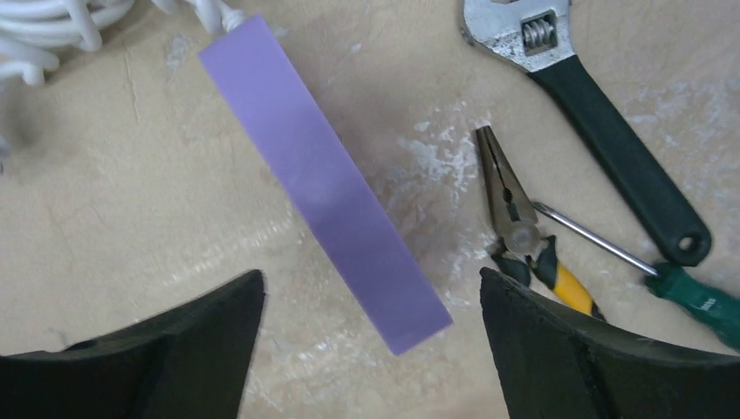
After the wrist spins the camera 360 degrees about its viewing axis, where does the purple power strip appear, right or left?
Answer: Left.
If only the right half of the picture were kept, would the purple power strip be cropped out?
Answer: Yes.
